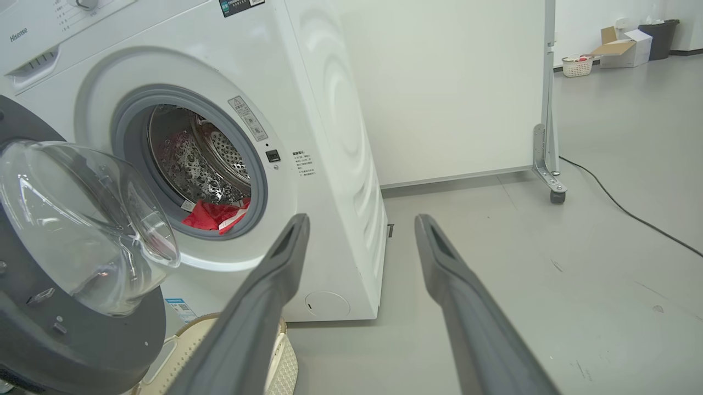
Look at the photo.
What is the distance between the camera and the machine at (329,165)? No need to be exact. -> The distance from the camera to the machine at (329,165) is 44 centimetres.
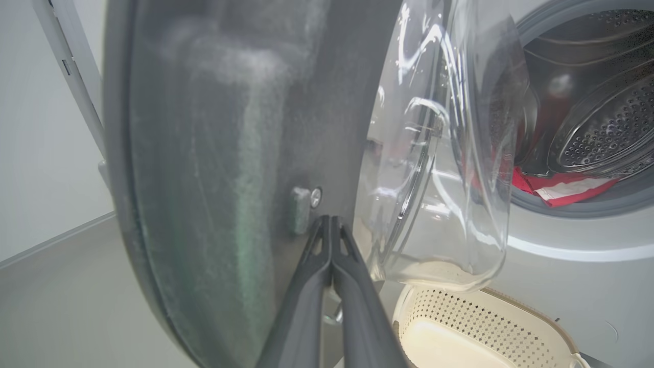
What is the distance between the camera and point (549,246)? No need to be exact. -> The distance from the camera to point (549,246) is 39 centimetres.
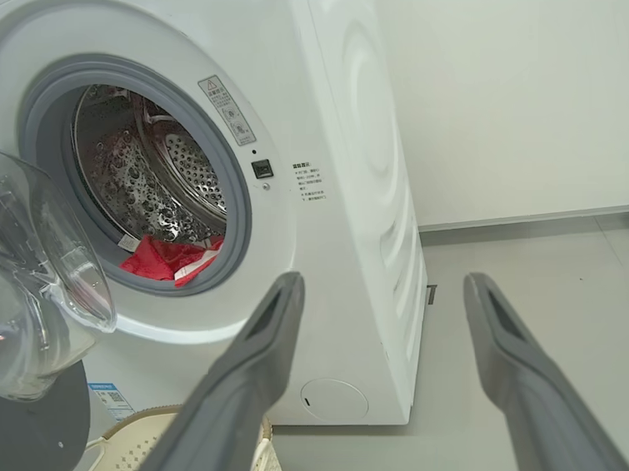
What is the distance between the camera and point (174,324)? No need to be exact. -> The distance from the camera to point (174,324) is 62 centimetres.
